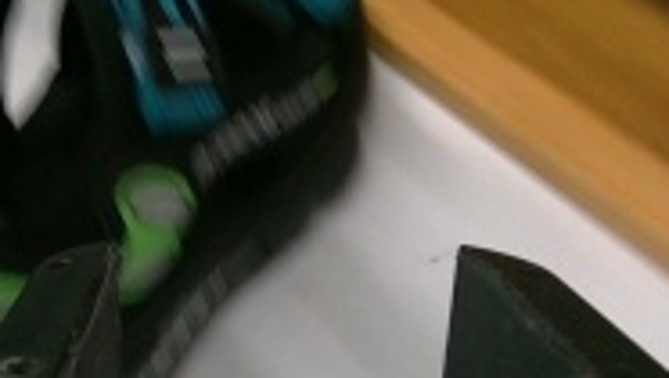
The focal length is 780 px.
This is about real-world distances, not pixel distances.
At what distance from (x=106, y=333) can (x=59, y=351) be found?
0.016m

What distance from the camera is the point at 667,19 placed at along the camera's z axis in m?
0.254

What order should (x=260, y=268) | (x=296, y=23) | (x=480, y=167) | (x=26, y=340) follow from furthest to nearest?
(x=480, y=167)
(x=260, y=268)
(x=296, y=23)
(x=26, y=340)

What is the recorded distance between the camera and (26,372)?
66mm

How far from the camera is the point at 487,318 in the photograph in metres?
0.093

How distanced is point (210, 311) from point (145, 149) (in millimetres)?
52

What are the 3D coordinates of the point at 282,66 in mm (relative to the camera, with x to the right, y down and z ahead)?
(-12, -26, 173)

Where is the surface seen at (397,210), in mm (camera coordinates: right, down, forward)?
(16, 6, 213)

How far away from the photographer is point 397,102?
234 millimetres

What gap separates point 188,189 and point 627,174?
0.391 ft

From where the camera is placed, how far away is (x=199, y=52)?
15.1 centimetres

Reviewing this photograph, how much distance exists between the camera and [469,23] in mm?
249

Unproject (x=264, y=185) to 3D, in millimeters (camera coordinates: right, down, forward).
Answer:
(-16, -1, 178)

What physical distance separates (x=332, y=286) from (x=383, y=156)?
0.141 feet

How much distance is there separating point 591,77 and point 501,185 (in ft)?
0.151

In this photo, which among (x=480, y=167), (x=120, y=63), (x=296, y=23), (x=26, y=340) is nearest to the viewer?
(x=26, y=340)

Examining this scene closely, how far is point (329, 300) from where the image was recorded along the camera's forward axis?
197 millimetres

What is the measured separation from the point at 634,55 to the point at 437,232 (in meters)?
0.085

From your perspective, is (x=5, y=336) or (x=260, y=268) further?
(x=260, y=268)

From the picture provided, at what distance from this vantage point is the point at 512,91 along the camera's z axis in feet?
0.752

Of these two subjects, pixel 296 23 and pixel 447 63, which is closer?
pixel 296 23

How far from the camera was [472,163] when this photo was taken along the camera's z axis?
223mm

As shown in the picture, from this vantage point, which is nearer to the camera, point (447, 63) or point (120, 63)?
point (120, 63)
